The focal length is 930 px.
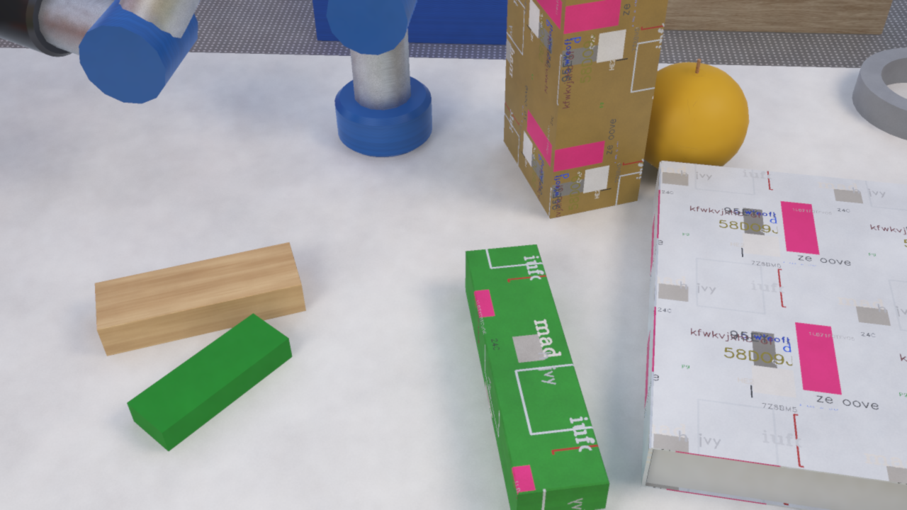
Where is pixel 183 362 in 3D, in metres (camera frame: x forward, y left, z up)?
(0.531, 0.154, -0.061)

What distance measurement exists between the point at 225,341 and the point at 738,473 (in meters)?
0.293

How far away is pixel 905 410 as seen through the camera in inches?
18.80

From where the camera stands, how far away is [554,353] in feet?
1.665

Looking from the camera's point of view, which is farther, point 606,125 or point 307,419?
point 606,125

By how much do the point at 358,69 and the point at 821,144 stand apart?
1.169 ft

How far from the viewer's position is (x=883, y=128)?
0.722m

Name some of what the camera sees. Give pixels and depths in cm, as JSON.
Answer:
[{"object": "block", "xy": [197, 298], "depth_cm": 56.0}, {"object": "book", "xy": [777, 338], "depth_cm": 51.6}]

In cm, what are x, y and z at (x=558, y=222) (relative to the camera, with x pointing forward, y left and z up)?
(64.5, -7.3, 2.2)

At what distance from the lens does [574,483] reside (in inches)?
17.53

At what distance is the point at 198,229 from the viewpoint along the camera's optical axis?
644mm

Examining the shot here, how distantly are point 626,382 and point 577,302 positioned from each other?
69 millimetres

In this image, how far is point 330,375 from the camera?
1.786 feet

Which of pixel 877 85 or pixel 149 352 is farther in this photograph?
pixel 877 85

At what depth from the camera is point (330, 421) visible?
519 mm

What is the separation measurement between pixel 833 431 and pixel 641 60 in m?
0.251

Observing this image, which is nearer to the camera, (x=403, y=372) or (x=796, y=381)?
(x=796, y=381)

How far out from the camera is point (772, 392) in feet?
1.599
